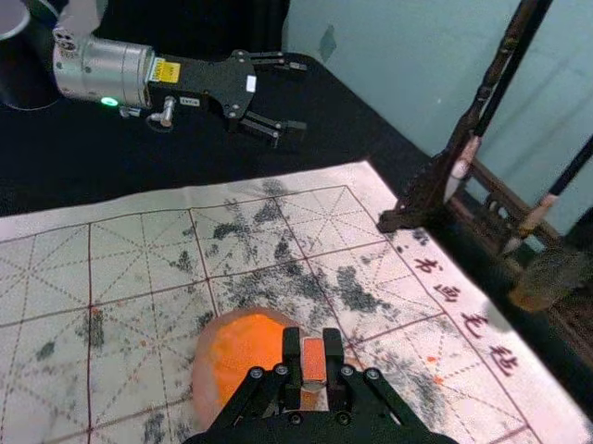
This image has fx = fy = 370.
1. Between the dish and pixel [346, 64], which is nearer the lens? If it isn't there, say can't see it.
The dish
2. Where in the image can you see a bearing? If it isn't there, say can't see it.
can't see it
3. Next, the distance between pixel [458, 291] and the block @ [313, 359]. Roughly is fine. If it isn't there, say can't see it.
About 25 cm
